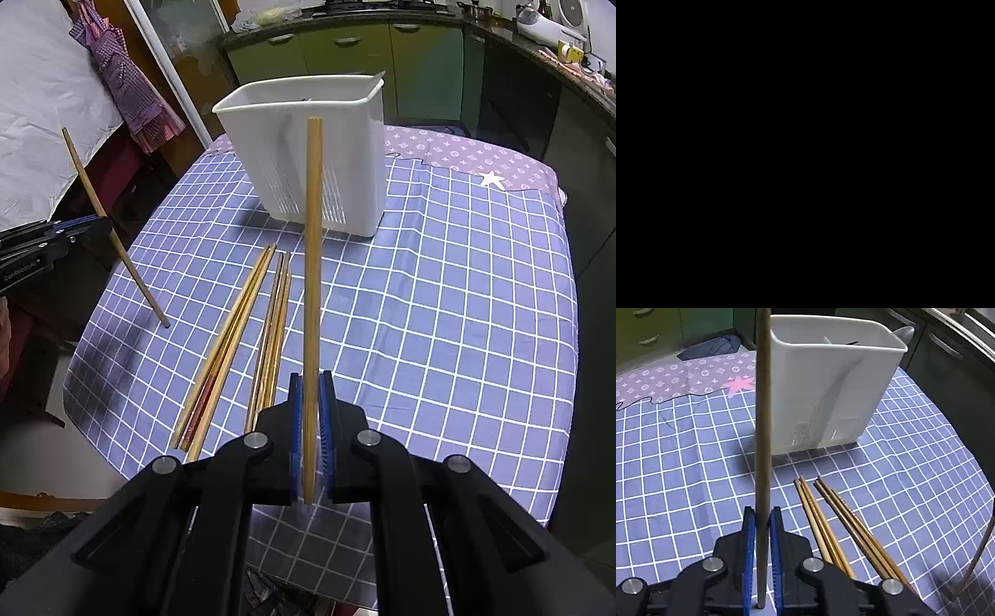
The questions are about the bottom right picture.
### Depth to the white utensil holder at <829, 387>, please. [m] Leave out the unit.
0.244

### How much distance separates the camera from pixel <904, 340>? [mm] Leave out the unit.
244

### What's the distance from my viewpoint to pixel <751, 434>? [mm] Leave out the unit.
332

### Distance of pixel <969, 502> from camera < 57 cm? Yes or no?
yes

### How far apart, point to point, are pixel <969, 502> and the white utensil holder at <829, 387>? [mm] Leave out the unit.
296

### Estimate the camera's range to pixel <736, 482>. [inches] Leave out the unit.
11.3

